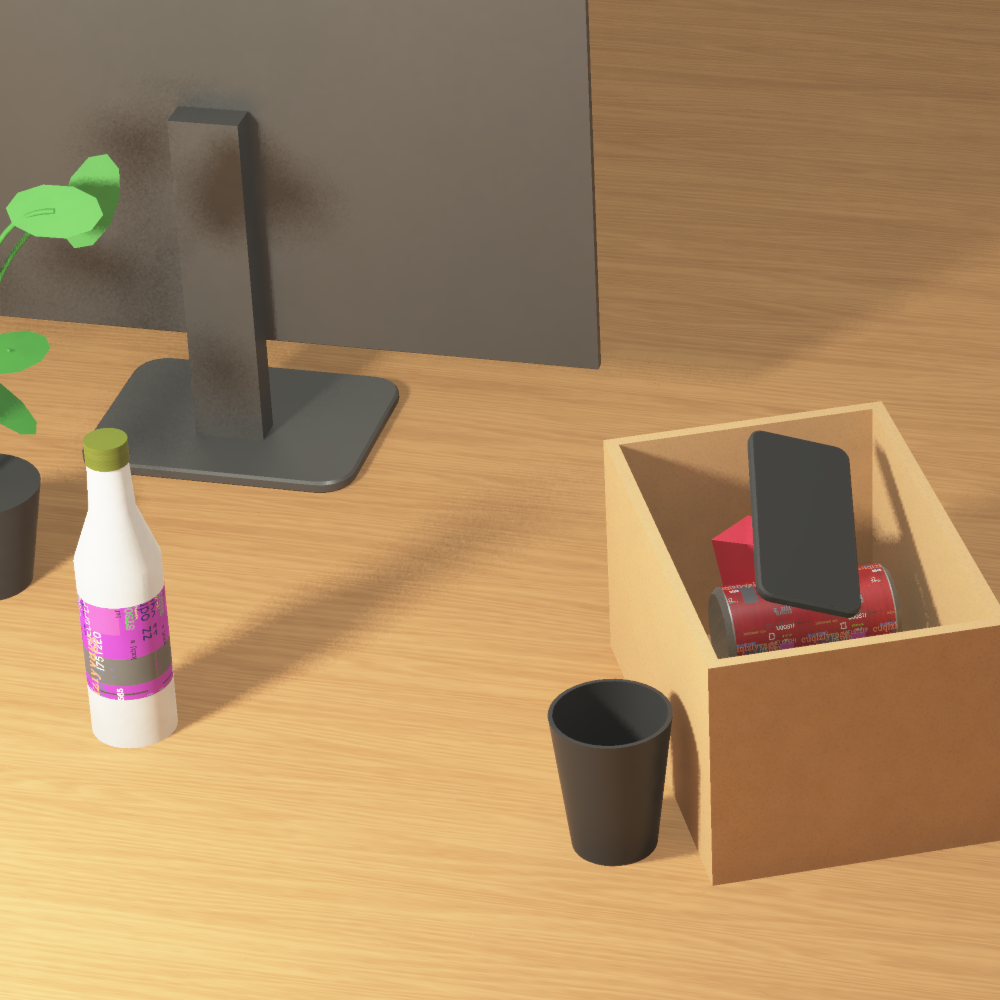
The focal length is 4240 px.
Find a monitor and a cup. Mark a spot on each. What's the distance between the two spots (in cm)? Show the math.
Monitor: at (304, 206), depth ≈ 319.9 cm
Cup: at (612, 766), depth ≈ 274.8 cm
Gap in the image plane ≈ 45.2 cm
Depth gap = 319.9 - 274.8 = 45.1 cm
Total distance = sqrt(gap in the image plane^2 + depth gap^2) = sqrt(45.2^2 + 45.1^2) = 63.9 cm
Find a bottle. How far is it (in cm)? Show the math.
Position in the image: (122, 605)
Edges: (77, 592), (164, 583)
Size in pixels = sqrt((164 - 77)^2 + (592 - 583)^2) = 87 px
Actual size ≈ 5.9 cm
Depth = focal length * actual size / size in pixels = 4240 * 5.9 / 87 = 287.5 cm
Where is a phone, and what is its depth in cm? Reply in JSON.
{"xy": [803, 524], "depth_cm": 286.6}
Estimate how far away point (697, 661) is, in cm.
272.1
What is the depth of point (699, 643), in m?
2.717
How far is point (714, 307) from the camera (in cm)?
346.1
